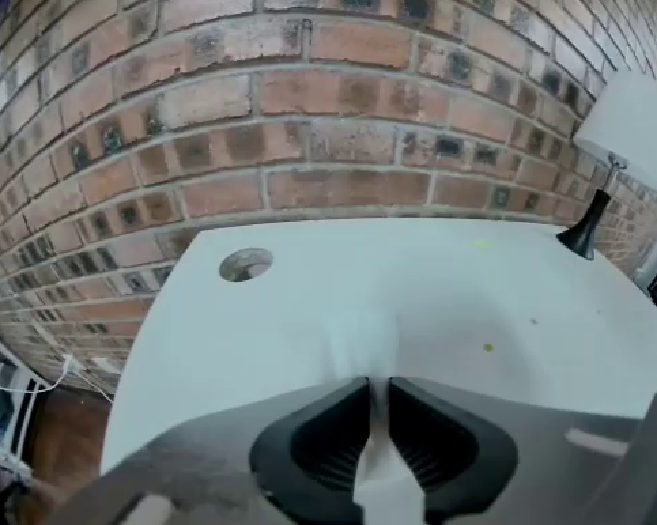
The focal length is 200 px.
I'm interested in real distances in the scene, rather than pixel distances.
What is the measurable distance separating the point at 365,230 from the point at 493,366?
21.6cm

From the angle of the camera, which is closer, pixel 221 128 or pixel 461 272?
pixel 461 272

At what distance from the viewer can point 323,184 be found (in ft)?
0.906

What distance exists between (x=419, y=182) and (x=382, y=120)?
10.6 centimetres

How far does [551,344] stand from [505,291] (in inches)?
2.94

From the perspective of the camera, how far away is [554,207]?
11.83 inches

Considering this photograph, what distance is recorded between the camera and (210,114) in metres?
0.211

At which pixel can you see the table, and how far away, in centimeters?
(514, 294), 16.4 centimeters

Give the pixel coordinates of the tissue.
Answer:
(361,344)

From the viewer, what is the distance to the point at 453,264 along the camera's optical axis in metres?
0.210

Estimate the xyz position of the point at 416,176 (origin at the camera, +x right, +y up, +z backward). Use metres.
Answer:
(0.125, 0.130, -0.272)

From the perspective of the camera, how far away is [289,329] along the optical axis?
157mm

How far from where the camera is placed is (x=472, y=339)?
0.435 ft

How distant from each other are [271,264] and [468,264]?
227mm

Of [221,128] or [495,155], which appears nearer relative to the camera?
[221,128]

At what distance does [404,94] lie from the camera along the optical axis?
206 millimetres

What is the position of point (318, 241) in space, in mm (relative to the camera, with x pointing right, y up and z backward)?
(-12, 26, -256)

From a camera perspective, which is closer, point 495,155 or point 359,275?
point 359,275

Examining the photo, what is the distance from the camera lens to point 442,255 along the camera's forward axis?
0.226 metres
